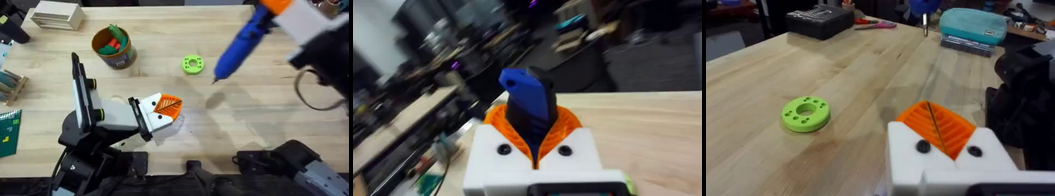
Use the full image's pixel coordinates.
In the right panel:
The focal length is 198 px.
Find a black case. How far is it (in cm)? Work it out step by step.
Position in the image: (819, 20)
Edges: (785, 15), (849, 27)
Apparent span = √((849 − 785)² + (27 − 15)²) = 65 px
Real span ≈ 24.1 cm
Distance = focal length × real span ÷ apparent span = 198 × 24.1 ÷ 65 = 73.4 cm
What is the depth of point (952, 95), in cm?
51.3
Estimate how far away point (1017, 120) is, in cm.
39.6
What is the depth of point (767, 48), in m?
0.616
